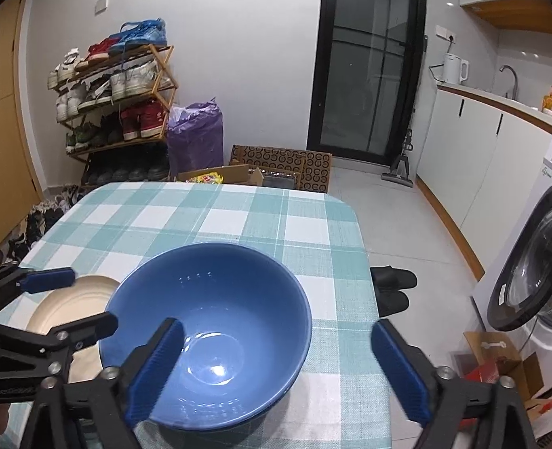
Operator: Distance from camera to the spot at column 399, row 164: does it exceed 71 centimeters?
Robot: yep
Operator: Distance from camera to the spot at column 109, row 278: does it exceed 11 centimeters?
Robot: yep
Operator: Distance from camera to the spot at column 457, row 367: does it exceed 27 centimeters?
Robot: yep
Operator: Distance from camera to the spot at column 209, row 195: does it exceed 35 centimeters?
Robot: yep
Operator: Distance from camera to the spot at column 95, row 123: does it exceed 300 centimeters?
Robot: nope
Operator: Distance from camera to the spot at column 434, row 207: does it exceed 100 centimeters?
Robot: yep
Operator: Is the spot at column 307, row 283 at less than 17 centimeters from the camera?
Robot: nope
